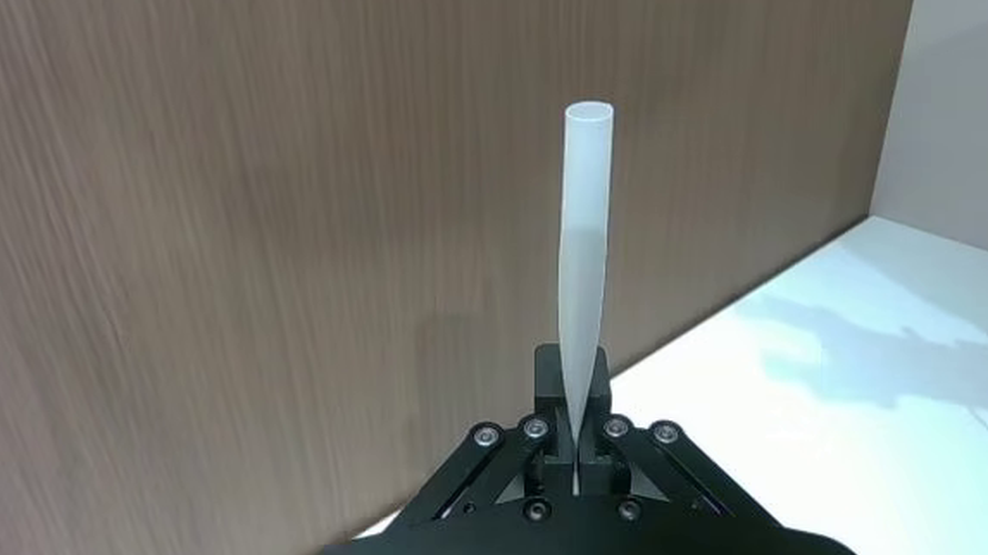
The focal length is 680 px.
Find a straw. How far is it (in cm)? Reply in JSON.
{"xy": [585, 231], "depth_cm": 14.1}
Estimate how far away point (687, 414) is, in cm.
47.8
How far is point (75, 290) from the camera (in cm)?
24.7
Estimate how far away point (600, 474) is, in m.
0.139
